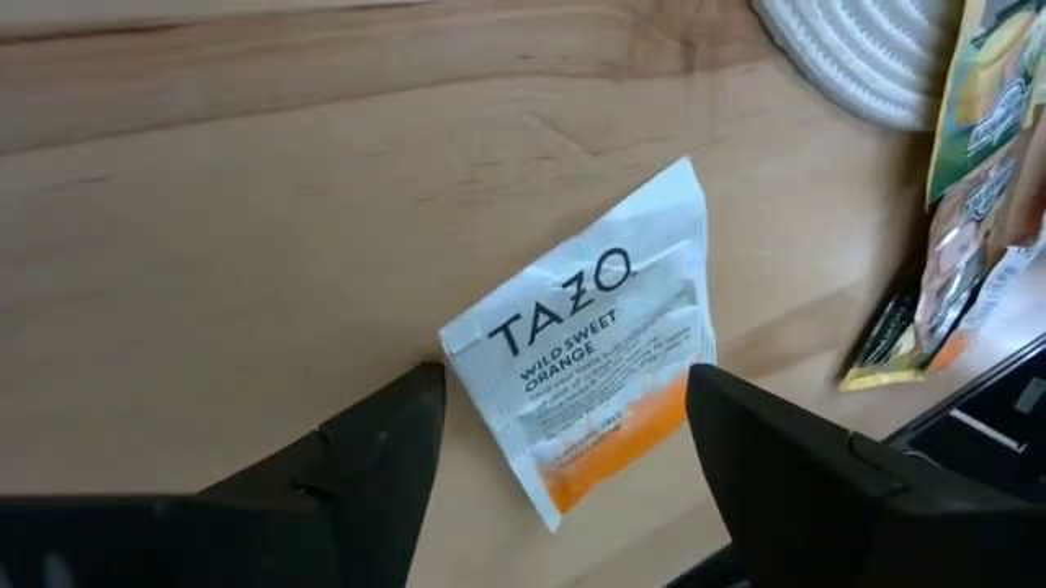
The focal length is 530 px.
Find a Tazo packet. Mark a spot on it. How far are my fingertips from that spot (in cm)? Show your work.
Where the fingertips would meet: at (575, 391), depth ≈ 11.0 cm
Tazo packet: at (572, 350), depth ≈ 12.2 cm
Ahead = object depth − fingertip depth = 12.2 − 11.0 = 1.2 cm
Right of the fingertips ≈ 0.1 cm
Down from the fingertips ≈ -0.7 cm
Distance = √(ahead² + right² + down²) = √(1.2² + 0.1² + (-0.7)²) = 1.4 cm
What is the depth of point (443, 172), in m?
0.089
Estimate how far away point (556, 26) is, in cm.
8.7
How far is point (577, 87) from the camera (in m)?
0.094
